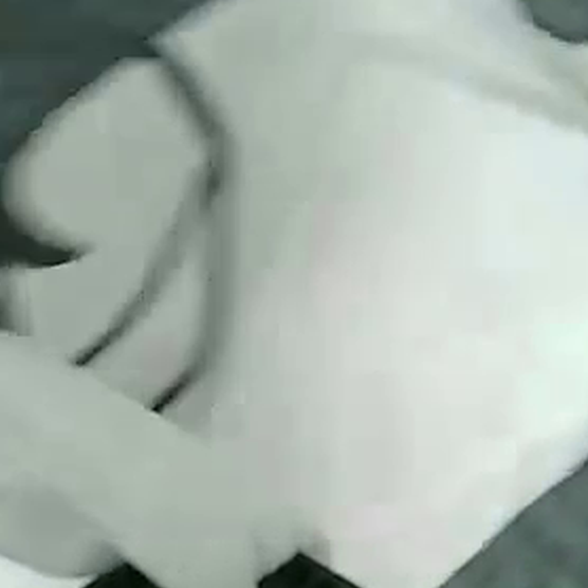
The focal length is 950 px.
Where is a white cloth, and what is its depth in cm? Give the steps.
Position in the image: (498, 225)
Opposite edges: (120, 67), (438, 585)
Size in the image = sqrt((438 - 120)**2 + (585 - 67)**2) = 608 px
Real size ~ 13.2 cm
Distance = focal length * real size / size in the image = 950 * 13.2 / 608 = 20.6 cm
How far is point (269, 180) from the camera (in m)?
0.203
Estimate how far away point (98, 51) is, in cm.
20.4
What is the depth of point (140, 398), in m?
0.209
